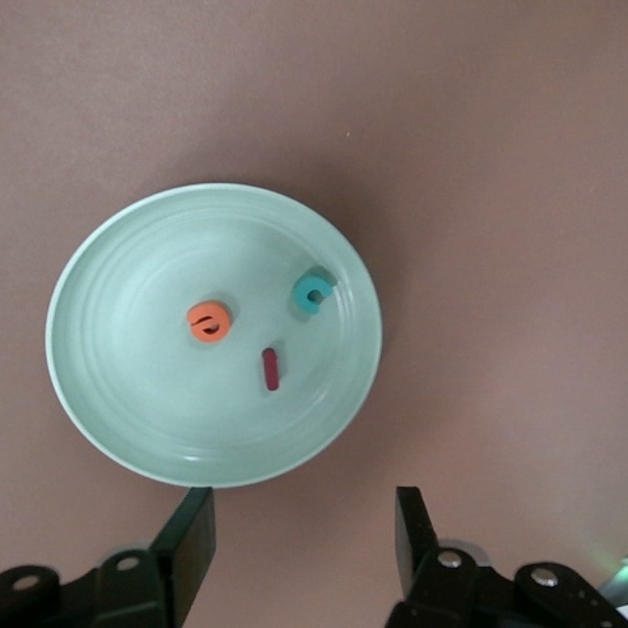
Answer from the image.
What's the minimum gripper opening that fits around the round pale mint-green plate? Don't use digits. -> twenty centimetres
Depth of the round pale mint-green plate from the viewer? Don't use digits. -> thirty-four centimetres
